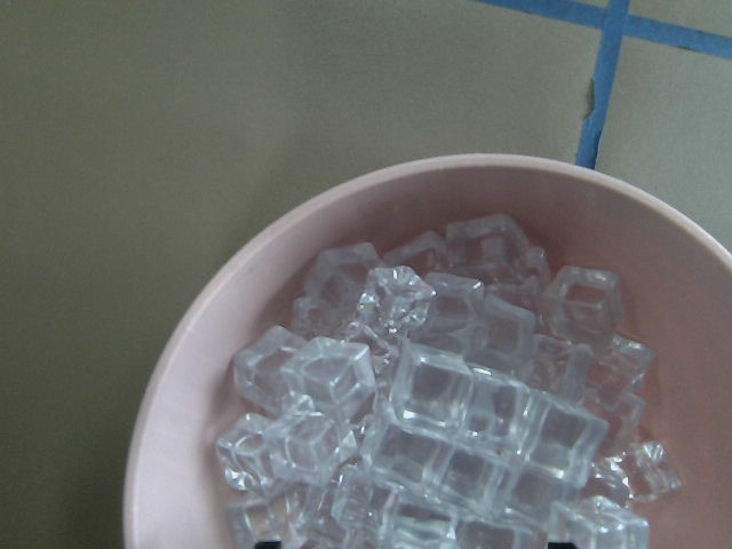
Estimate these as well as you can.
Q1. Depth estimate for pixel (426, 302), please. (in metres)
A1. 0.190 metres.

Q2. What depth would a depth sensor at the camera report for pixel (261, 434) (metres)?
A2. Its depth is about 0.189 metres.

Q3. I want to know how far pixel (669, 149) is from pixel (39, 207). (in metres)
A3. Estimated: 0.293 metres.

Q4. Depth estimate for pixel (543, 458), please. (in metres)
A4. Close to 0.186 metres.

Q5. Depth to pixel (39, 207), please. (in metres)
A5. 0.237 metres or so.

Q6. Camera distance of pixel (435, 87) (metres)?
A6. 0.244 metres.

Q7. Estimate depth: pixel (669, 149). (in metres)
A7. Around 0.251 metres.

Q8. How far is pixel (660, 54) from me, looking through this camera (metres)?
A8. Depth: 0.249 metres.

